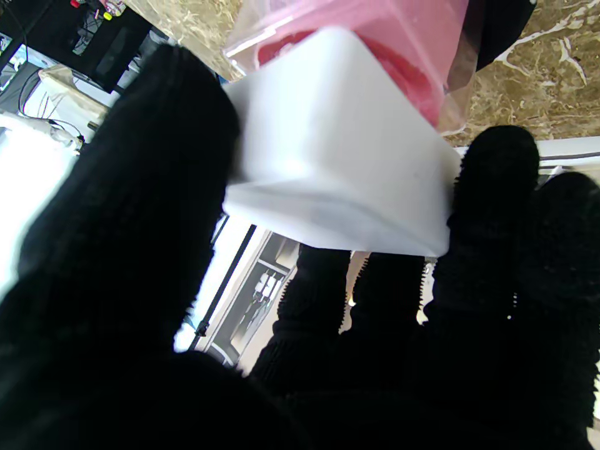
Query: Estimate depth: the spot at pixel (49, 29). Use millimetres. Digits only.
Result: 2262
Query: If I'm looking through this camera, how far away is the spot at pixel (2, 182), in millimetres? Digits only.
Result: 2819
Query: From the camera, how far is the spot at pixel (109, 50), in millimetres? Digits only.
Result: 2413
